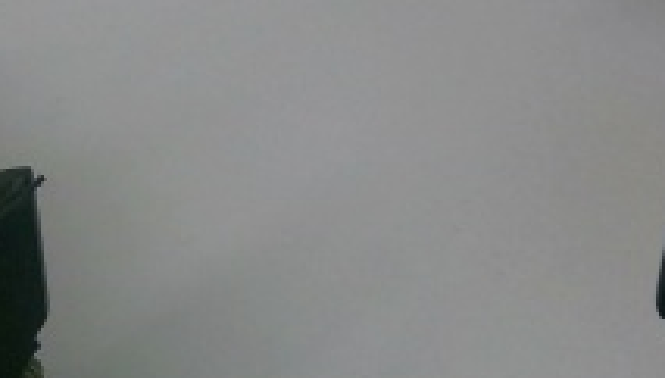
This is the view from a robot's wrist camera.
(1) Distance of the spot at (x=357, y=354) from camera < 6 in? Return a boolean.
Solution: false
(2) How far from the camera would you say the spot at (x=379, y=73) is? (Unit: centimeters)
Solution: Looks like 32.1 cm.
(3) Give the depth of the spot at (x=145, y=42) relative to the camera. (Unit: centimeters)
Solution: It's about 31.5 cm away.
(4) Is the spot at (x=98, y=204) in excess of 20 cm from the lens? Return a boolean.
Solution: true
